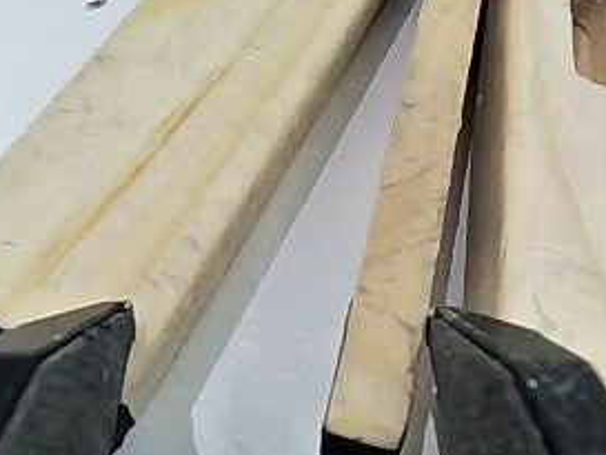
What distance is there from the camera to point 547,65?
14.3 centimetres

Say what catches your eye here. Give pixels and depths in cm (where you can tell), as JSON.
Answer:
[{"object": "outer leg", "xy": [207, 92]}, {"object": "thin crossbar", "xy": [420, 167], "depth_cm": 13.9}, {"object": "inner leg", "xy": [584, 167], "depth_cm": 12.6}]

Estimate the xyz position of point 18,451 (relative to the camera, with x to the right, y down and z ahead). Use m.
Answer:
(-0.027, 0.021, 0.062)

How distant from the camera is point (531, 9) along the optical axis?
0.155 metres

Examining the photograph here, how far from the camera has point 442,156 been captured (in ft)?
0.453

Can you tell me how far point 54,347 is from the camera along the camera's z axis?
2.91 inches

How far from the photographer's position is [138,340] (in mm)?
108

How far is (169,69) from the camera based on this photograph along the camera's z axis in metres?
0.132

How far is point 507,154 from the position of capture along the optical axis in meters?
0.128

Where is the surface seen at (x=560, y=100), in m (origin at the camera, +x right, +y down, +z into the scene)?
(0.051, -0.025, 0.136)

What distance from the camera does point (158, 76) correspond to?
0.131 meters
